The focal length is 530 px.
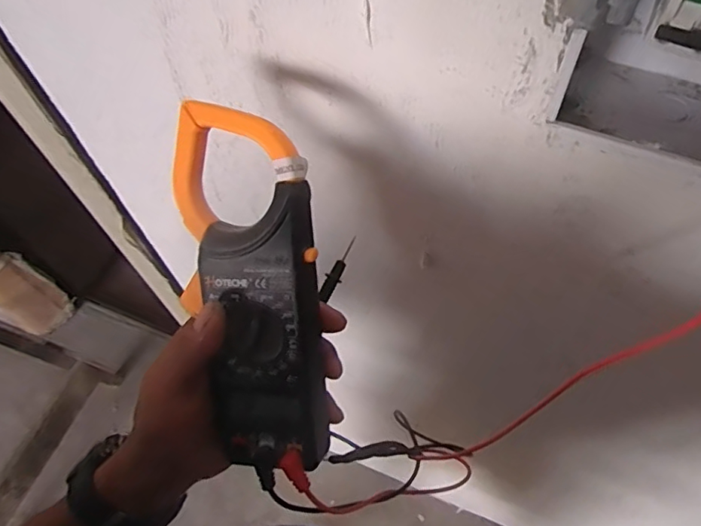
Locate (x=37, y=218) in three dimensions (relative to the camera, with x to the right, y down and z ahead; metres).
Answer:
(-0.922, -0.133, 1.648)

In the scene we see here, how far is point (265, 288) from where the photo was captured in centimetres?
31.4

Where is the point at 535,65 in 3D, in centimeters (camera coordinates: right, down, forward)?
(9.5, -10.1, 26.3)

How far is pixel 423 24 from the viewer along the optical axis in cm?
27.5

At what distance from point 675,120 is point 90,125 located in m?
0.492

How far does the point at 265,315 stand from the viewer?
321 mm

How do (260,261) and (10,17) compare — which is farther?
(10,17)

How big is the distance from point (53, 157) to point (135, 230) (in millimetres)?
124

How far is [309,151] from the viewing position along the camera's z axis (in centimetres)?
40.0

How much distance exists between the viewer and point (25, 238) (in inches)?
66.24

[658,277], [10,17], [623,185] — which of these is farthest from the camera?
[10,17]

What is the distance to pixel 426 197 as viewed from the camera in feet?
1.307

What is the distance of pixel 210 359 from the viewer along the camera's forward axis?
328 millimetres

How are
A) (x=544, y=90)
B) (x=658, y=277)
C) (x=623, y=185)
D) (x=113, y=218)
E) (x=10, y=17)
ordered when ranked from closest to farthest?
(x=544, y=90), (x=623, y=185), (x=658, y=277), (x=10, y=17), (x=113, y=218)

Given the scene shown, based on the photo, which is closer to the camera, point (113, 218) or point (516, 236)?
point (516, 236)

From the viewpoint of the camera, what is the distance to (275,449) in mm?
337

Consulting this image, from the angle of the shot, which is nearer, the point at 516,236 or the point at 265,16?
the point at 265,16

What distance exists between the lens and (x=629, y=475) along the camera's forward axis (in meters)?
0.710

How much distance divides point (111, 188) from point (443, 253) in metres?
0.389

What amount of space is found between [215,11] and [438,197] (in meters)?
0.191

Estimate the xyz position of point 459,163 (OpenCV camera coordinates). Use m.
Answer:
(0.073, -0.067, 0.348)

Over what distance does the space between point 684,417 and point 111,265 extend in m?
1.854

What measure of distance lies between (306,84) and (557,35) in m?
0.166
